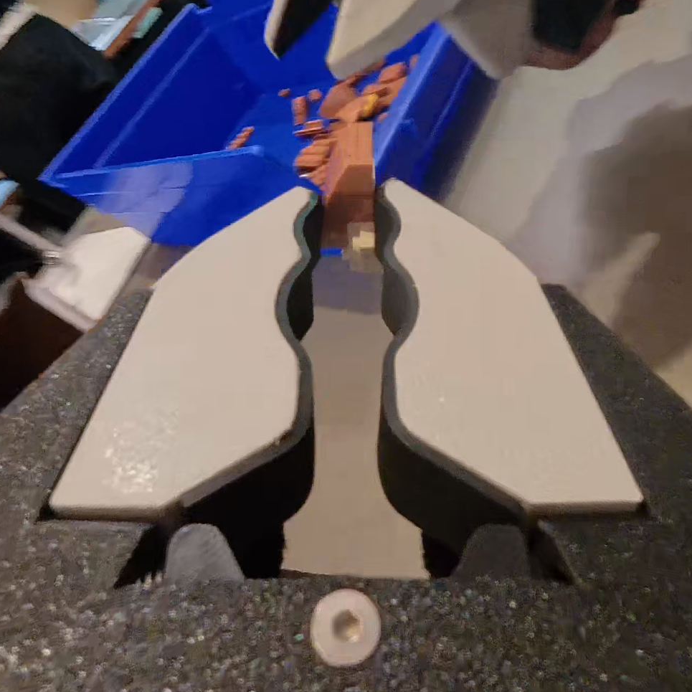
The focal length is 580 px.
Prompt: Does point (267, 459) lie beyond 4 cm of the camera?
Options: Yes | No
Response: Yes

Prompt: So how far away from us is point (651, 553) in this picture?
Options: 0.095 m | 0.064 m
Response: 0.064 m

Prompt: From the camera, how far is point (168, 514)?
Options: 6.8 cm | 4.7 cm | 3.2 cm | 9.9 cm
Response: 6.8 cm

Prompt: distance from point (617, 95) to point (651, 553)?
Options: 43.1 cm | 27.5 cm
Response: 27.5 cm

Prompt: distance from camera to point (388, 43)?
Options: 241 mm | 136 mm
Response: 136 mm

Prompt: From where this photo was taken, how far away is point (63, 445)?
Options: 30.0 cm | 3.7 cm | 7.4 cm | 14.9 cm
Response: 7.4 cm

